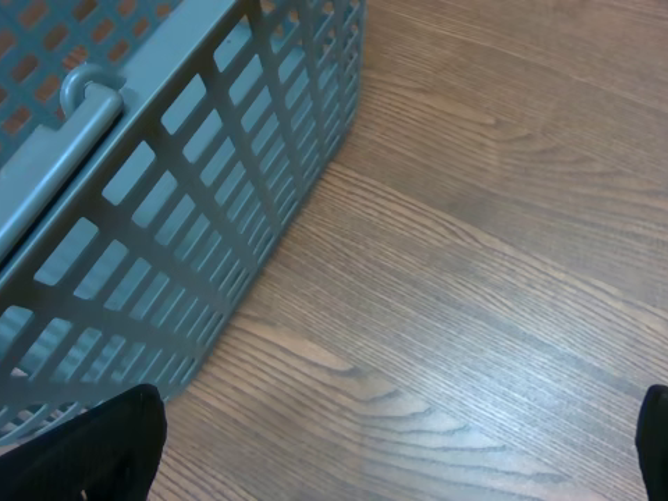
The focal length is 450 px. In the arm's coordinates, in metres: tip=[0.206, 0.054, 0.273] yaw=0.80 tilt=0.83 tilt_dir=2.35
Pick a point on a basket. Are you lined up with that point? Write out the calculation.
Basket: pixel (216, 132)
Where the gripper would land, going straight down: (380, 424)
Gap right in the picture: about -0.084 m
Gap up in the picture: about 0.130 m
Picture right, in the arm's axes = (cos(yaw), sin(yaw)) = (cos(0.80), sin(0.80)) = (0.697, 0.717)
Picture up, in the arm's axes = (-sin(yaw), cos(yaw)) = (-0.717, 0.697)
Move = gap right * picture right + gap up * picture up = -0.084 * (0.697, 0.717) + 0.130 * (-0.717, 0.697) = (-0.152, 0.030) m
Goal = tip + move = (0.206, 0.054) + (-0.152, 0.030) = (0.054, 0.084) m
Distance to move = sqrt((-0.152)^2 + 0.030^2) = 0.155 m
Lined up (within 0.02 m)? 0.155 >= 0.02, so no
